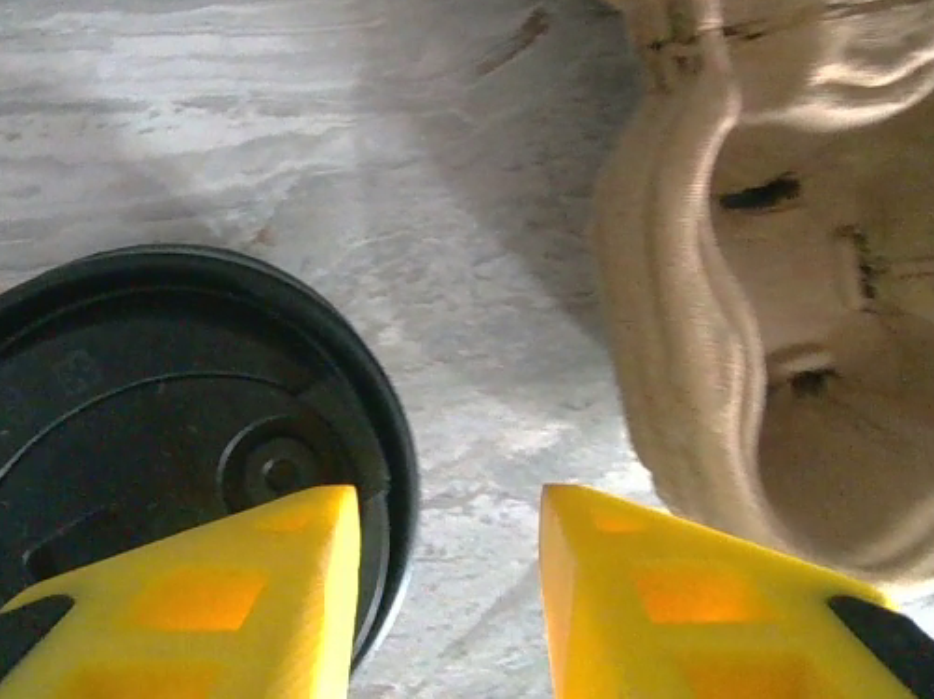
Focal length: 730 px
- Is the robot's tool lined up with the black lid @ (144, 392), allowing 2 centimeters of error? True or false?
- false
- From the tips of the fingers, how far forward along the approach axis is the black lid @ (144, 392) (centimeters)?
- For the fingertips to be even with the black lid @ (144, 392), the arm must advance 1.6 centimeters.
